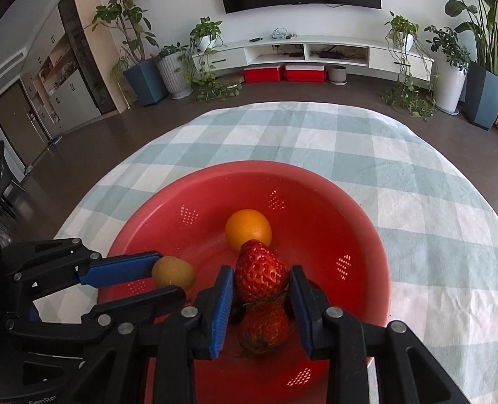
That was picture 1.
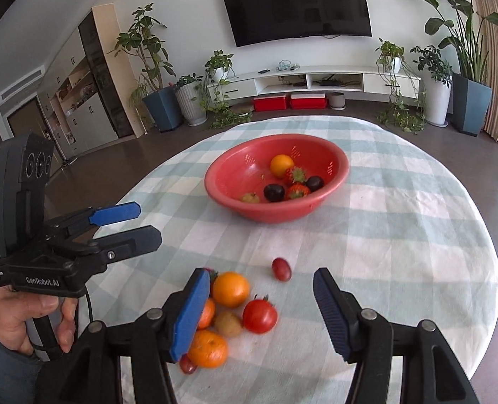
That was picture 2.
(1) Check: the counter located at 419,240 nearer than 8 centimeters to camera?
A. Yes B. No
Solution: B
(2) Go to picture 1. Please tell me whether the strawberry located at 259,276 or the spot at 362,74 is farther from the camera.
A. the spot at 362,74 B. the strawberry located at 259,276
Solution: A
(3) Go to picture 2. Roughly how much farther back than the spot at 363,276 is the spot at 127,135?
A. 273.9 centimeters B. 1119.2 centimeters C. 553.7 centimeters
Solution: A
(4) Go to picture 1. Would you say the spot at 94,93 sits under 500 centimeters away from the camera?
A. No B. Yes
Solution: B
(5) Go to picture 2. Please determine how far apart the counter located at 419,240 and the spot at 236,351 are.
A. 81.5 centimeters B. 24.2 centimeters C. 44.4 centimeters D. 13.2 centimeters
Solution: B
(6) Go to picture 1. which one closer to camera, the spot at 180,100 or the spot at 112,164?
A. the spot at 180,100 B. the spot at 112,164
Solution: B
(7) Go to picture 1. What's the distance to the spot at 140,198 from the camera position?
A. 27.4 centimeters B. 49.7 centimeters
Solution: A
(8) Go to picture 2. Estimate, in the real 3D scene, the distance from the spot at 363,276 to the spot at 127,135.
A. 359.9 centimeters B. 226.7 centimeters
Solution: A
